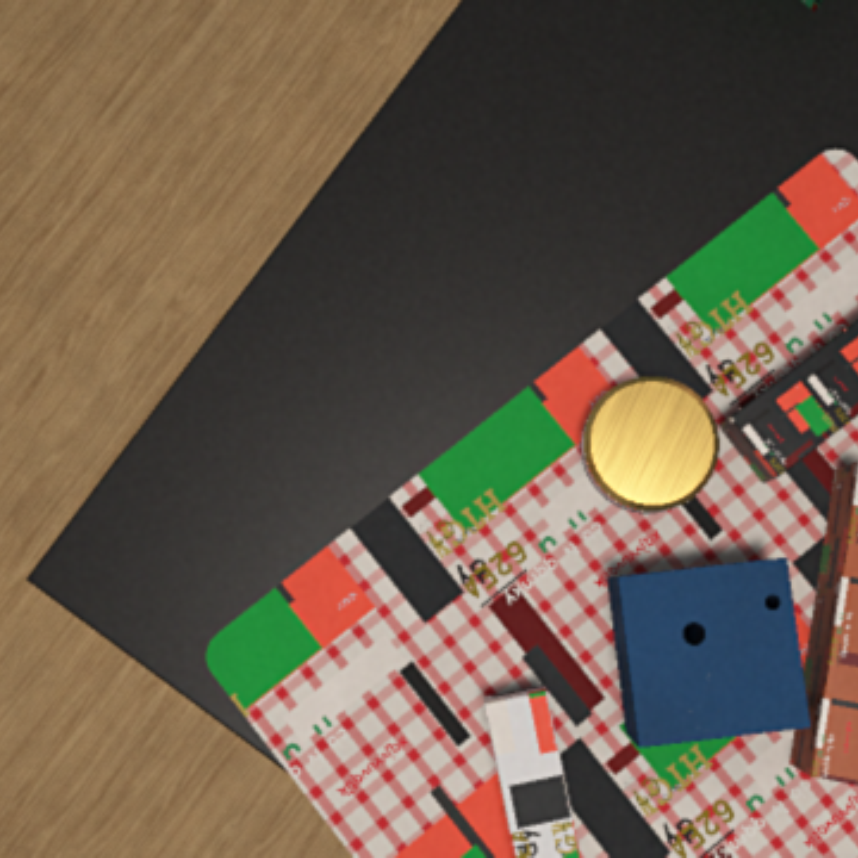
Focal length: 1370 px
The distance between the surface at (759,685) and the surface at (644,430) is 170 mm.
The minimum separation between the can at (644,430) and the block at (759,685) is 37 mm.
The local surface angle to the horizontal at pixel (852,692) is 0°.
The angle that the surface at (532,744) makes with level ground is 0°.
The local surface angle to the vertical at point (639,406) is 90°.
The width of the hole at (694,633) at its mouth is 14 mm.
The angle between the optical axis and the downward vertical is 7°.
